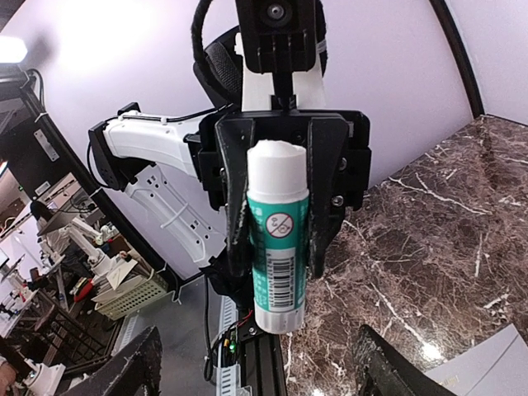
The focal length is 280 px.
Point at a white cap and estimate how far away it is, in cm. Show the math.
Position in the image: (275, 161)
Opposite edges: (247, 170), (305, 170)
Size in pixels = 305 − 247 = 58 px
Actual size ≈ 2.1 cm
Depth = focal length × actual size ÷ size in pixels = 280 × 2.1 ÷ 58 = 10.1 cm
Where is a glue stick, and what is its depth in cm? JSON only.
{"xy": [277, 190], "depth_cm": 9.7}
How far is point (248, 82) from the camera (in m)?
0.162
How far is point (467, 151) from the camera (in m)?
0.518
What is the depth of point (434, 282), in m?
0.351
